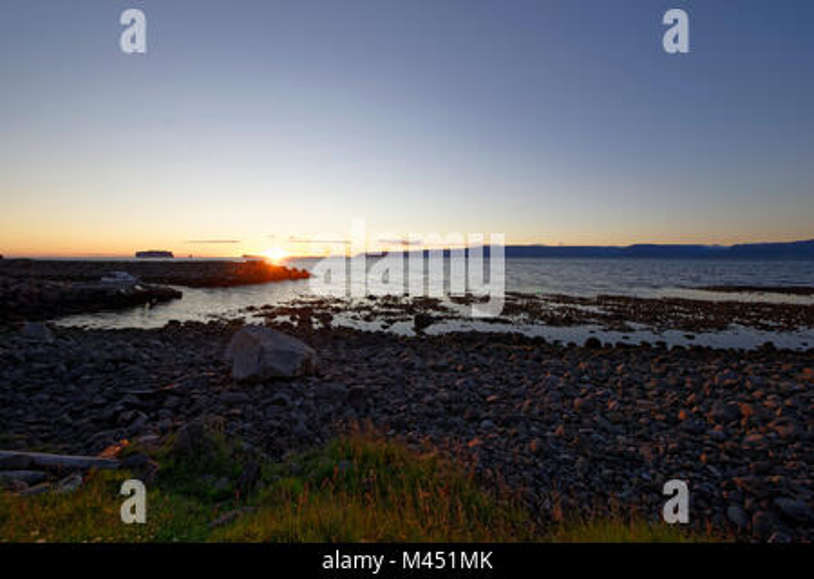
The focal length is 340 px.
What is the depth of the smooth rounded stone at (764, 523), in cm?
462.5
